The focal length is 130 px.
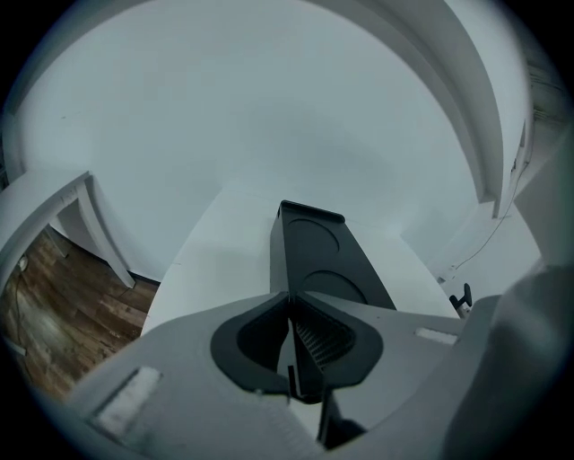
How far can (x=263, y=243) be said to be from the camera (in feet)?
0.80

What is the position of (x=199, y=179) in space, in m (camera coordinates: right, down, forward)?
(-0.249, -0.137, 0.331)

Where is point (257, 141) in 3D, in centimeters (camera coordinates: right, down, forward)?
(-7.3, -21.1, 29.5)

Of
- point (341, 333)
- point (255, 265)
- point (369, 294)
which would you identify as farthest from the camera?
point (255, 265)

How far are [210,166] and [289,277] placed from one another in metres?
0.35

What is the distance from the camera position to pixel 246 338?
0.189 feet

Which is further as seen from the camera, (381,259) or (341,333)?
(381,259)

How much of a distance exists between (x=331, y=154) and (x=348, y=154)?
0.05m

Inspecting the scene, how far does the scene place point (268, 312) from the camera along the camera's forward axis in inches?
3.15

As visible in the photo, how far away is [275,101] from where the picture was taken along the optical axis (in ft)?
0.79

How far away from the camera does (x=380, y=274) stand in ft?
0.94

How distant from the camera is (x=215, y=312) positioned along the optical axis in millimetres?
70

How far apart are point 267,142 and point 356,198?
317 millimetres

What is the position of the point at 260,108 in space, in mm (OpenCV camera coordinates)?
(-62, -274, 248)

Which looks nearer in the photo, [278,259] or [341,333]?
[341,333]

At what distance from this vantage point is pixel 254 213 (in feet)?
1.02

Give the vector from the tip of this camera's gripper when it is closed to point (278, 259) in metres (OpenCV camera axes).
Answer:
(-0.019, -0.015, 0.053)

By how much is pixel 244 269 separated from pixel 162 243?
1.733ft

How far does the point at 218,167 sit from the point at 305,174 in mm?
237

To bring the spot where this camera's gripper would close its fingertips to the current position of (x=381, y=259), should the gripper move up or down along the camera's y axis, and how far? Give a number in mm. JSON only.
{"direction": "down", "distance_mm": 38}

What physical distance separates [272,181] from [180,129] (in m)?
0.28

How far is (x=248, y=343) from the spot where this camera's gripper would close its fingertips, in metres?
0.06

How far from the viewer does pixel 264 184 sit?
365 millimetres

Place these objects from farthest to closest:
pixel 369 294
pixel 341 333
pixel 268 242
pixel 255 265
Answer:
1. pixel 268 242
2. pixel 255 265
3. pixel 369 294
4. pixel 341 333

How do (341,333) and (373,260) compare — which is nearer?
(341,333)

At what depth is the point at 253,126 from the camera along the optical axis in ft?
0.89

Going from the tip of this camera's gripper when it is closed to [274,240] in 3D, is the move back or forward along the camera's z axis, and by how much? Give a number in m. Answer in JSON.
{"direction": "forward", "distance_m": 0.099}
